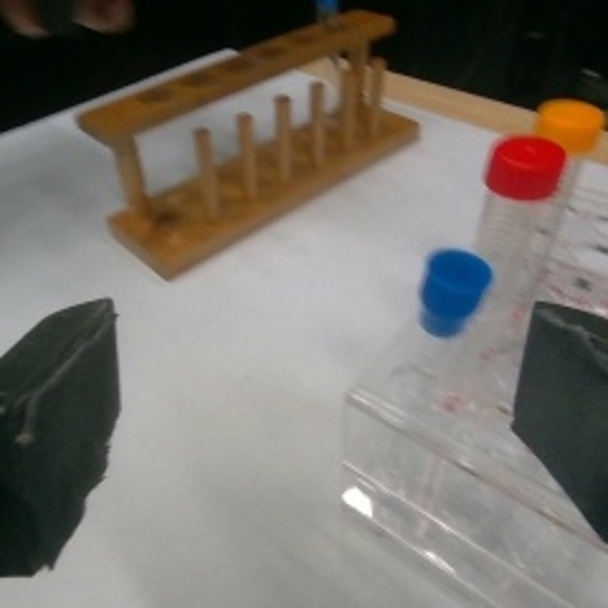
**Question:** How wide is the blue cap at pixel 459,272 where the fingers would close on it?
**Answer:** Probably around 14 mm.

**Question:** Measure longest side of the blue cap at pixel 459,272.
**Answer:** It measures roughly 21 mm.

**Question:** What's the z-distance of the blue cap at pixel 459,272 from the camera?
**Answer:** About 136 mm.

